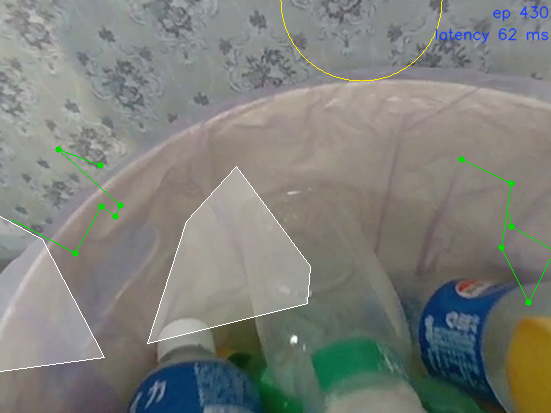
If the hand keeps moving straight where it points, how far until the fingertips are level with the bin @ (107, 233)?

~0.146 m

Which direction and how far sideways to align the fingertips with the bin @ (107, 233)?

left: 0.048 m

